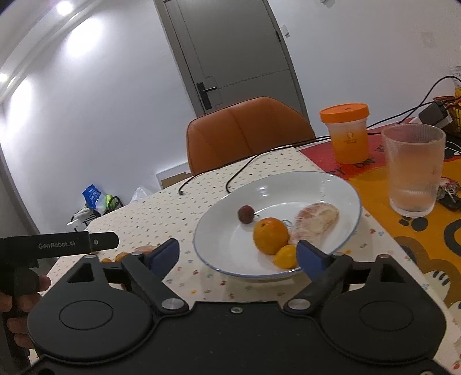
which farther the white plate at x=340, y=184 vs the point at x=102, y=102:
the point at x=102, y=102
which farther the point at x=67, y=265 vs the point at x=279, y=12:
the point at x=279, y=12
which farther the point at x=363, y=191 vs the point at x=102, y=253:
the point at x=102, y=253
which farther the point at x=310, y=150 vs the point at x=287, y=26:
the point at x=287, y=26
Distance (the point at x=67, y=265, the white plate at x=340, y=184):
58.8 centimeters
distance from the point at x=363, y=191 to the point at x=310, y=150:
25.2 centimeters
3D dist the point at x=287, y=26 to the point at x=102, y=253:
173.2 centimeters
